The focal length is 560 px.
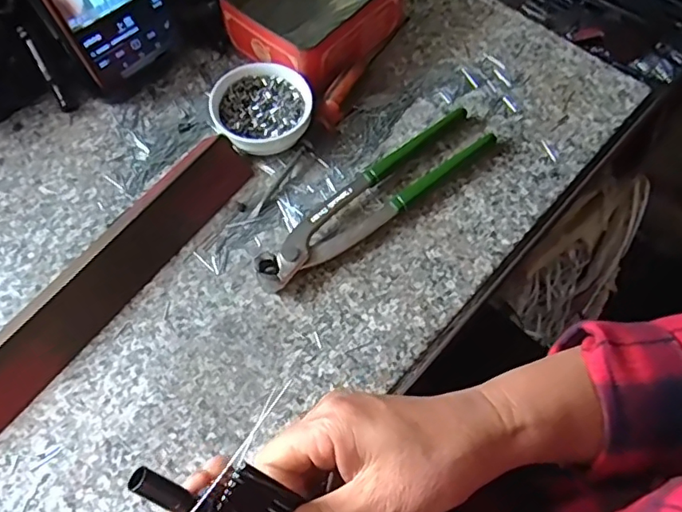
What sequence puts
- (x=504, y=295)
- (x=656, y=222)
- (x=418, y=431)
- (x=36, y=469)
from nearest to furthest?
(x=418, y=431)
(x=36, y=469)
(x=504, y=295)
(x=656, y=222)

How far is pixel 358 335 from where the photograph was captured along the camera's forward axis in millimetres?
350

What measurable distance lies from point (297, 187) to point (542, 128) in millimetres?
194

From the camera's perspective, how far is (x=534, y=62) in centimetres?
46.2

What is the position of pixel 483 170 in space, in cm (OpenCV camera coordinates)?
(10.5, -6.3, 41.0)

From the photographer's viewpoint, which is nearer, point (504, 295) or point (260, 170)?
point (260, 170)

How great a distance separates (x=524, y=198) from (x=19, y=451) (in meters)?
0.361

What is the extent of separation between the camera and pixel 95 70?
407 mm

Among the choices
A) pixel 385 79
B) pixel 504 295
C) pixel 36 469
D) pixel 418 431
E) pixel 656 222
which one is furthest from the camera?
pixel 656 222

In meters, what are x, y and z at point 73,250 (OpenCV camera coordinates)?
(-0.182, -0.003, 0.378)

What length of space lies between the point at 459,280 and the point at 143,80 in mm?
294

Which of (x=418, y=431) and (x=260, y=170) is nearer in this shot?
(x=418, y=431)

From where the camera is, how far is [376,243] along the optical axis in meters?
0.381

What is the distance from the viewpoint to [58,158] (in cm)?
41.5

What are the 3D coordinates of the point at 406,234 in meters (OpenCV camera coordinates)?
(0.045, -0.014, 0.384)

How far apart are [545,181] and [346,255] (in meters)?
0.157

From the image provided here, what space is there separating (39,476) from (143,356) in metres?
0.086

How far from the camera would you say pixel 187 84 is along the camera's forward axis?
44.9cm

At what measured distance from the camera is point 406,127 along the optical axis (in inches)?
16.88

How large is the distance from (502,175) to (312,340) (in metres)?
0.186

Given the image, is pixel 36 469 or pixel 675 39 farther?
pixel 675 39

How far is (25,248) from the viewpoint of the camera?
1.243 feet

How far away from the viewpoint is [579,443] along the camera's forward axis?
0.283m
